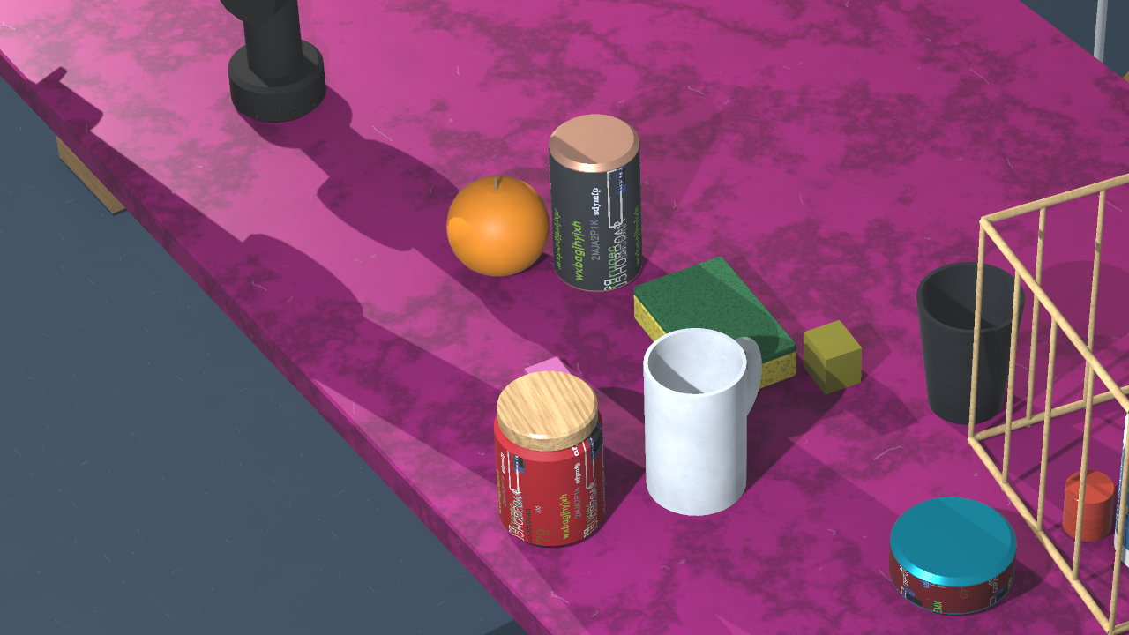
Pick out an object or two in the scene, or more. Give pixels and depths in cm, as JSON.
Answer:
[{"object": "can", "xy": [595, 202], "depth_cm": 271.2}, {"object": "mug", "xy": [698, 418], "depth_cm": 253.3}]

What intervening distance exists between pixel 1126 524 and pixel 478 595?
1.383 m

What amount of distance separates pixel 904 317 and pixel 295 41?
53.4cm

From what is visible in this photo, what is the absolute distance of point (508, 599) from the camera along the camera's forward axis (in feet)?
8.389

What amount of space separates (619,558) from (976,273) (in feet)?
1.077

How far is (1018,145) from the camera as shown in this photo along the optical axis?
9.476ft

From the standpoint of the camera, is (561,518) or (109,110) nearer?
(561,518)

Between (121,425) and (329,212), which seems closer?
(329,212)

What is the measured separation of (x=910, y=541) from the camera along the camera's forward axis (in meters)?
2.518

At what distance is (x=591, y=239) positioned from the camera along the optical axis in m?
2.735

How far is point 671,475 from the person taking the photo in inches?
101.37

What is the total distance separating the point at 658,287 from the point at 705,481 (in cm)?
21.0

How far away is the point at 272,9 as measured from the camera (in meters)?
2.859

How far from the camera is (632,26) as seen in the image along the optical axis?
3.018 m

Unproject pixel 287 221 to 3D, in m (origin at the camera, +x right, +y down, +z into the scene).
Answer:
(-0.211, -0.073, 2.847)

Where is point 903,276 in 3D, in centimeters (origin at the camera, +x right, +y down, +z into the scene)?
(25.1, -3.0, 277.7)

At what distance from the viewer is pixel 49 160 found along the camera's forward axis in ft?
14.342

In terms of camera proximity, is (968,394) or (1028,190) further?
(1028,190)
